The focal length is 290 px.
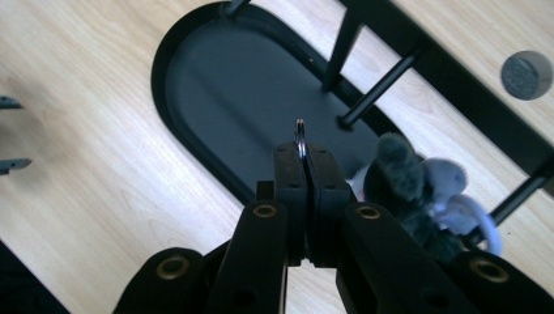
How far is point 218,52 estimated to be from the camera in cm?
30.3

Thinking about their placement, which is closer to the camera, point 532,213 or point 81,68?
point 532,213

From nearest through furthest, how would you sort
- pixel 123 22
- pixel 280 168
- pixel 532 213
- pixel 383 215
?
pixel 383 215 < pixel 280 168 < pixel 532 213 < pixel 123 22

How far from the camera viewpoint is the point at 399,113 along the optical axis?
0.29 metres

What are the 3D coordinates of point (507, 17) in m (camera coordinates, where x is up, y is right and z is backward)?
(0.143, 0.237, -0.289)

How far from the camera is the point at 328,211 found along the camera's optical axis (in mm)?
79

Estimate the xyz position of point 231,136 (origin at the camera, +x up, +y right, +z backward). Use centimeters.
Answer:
(2.1, -4.7, -30.1)

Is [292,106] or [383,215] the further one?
[292,106]

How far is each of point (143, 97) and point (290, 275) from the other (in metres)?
0.25

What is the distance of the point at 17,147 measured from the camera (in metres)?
0.32

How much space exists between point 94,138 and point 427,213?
0.33m

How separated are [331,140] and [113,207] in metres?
0.25

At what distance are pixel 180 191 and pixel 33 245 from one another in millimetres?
182

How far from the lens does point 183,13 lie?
309 millimetres

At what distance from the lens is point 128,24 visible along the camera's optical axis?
313 millimetres

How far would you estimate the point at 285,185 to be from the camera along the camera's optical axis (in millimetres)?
82

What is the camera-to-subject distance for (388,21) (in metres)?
0.11

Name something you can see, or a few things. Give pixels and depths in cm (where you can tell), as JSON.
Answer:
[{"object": "thin metal key ring", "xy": [301, 138]}, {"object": "tray floor", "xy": [229, 85], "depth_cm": 30.2}, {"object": "small grey plush toy", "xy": [408, 186], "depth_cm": 14.2}]
